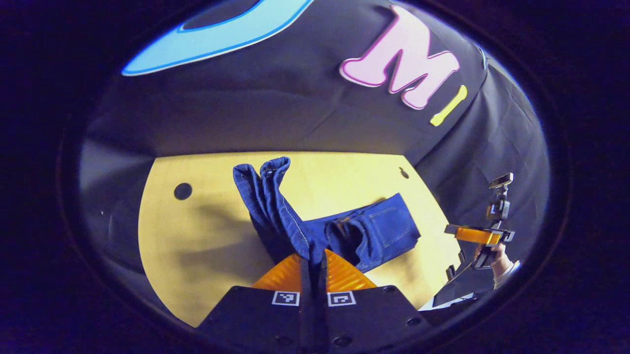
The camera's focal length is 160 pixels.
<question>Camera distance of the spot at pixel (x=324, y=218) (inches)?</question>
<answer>15.6 inches.</answer>
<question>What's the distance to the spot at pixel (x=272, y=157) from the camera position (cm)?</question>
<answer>47.9 centimeters.</answer>
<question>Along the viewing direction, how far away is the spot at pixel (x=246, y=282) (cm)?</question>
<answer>23.6 centimeters.</answer>
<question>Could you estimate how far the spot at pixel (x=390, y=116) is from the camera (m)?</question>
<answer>0.398 meters.</answer>
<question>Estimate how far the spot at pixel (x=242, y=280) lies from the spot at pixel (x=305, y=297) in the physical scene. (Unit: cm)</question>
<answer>27.9 centimeters.</answer>
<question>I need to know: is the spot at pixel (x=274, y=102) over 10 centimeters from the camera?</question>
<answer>Yes.</answer>
